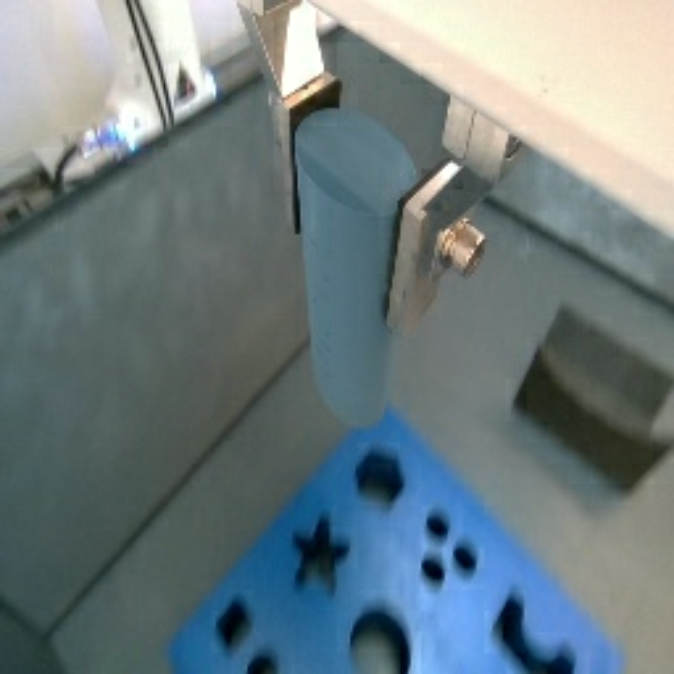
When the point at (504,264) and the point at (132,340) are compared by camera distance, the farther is the point at (504,264).
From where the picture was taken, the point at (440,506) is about 13.2 in away.
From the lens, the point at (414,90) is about 22.7 in away.
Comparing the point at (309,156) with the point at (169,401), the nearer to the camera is the point at (309,156).
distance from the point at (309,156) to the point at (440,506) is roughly 10.8 in
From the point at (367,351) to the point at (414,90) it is 20.2 in.
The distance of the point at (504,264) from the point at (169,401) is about 16.9 in.
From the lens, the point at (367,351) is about 6.0 in away.
